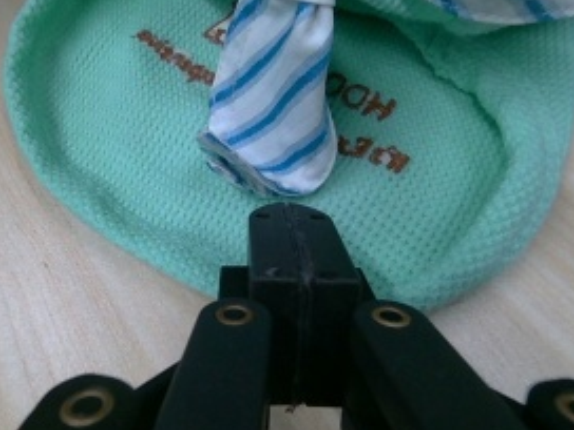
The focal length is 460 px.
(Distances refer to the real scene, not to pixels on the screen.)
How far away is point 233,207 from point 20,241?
6.3 cm

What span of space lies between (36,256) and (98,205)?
0.022m

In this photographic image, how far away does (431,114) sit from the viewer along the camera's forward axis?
14.0 centimetres

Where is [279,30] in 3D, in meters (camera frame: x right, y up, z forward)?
(-0.002, 0.043, 0.105)

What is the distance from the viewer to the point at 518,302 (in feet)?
0.389

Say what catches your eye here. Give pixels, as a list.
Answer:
- mint-green mesh garment (110, 152)

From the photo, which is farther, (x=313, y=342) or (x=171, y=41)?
(x=171, y=41)

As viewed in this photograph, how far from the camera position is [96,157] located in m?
0.135

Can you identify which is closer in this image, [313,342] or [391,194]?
[313,342]

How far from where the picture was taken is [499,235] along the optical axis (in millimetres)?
120

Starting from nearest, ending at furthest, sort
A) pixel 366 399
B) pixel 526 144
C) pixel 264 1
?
pixel 366 399
pixel 264 1
pixel 526 144

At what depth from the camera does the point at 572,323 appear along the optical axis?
11.7 centimetres

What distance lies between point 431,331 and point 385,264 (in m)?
0.055

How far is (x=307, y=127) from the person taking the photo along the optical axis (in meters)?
0.117

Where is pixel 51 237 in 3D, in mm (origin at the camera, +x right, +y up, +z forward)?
(-68, -6, 126)

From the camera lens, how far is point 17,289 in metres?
0.120

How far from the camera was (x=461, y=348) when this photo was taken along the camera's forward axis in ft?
0.375

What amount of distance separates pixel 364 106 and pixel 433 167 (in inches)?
1.08
